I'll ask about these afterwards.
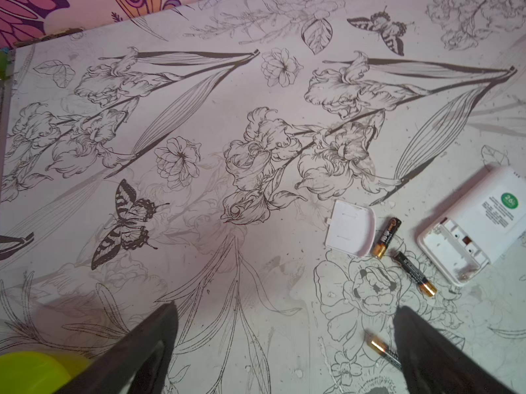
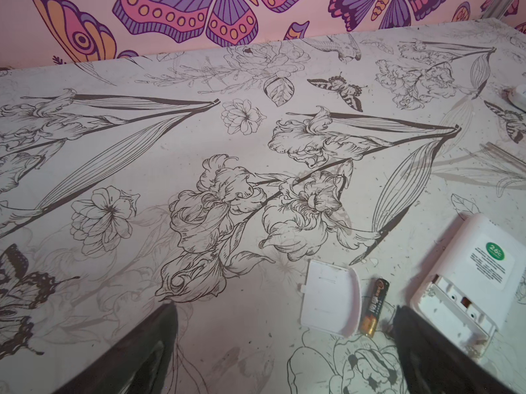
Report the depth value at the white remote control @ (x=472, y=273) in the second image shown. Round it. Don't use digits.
Nineteen centimetres
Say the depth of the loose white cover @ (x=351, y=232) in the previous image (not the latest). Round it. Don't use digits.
Twenty-three centimetres
